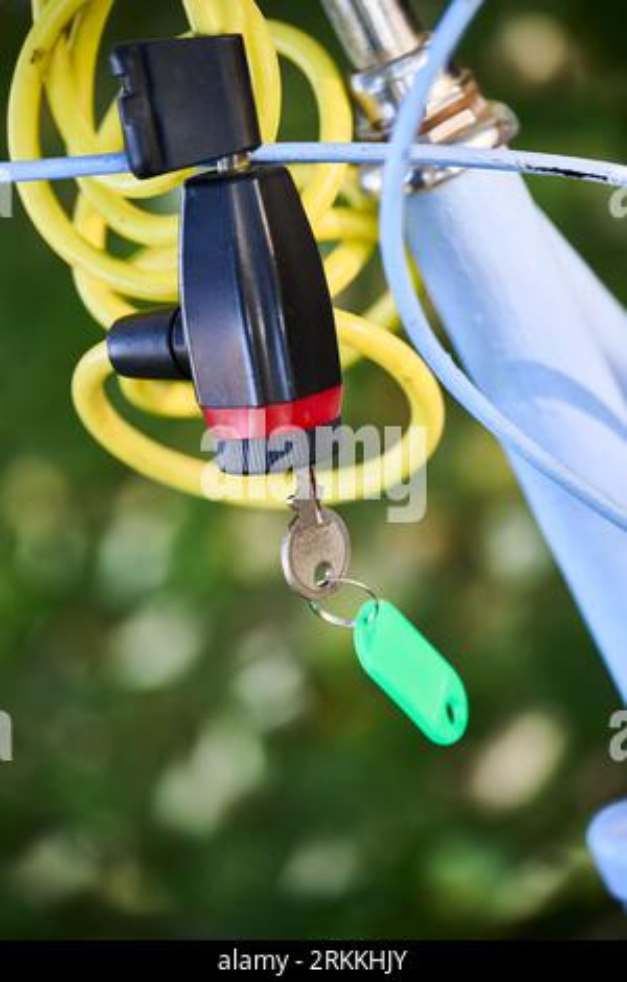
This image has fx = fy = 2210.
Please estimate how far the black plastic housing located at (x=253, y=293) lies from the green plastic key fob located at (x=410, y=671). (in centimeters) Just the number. 12.7
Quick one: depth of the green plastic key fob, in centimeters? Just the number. 66.1
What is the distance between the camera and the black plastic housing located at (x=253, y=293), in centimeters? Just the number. 61.4
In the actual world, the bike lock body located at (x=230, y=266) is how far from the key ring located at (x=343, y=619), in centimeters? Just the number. 13.9
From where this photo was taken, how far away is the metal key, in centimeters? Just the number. 67.0
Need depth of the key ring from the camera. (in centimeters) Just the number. 70.1
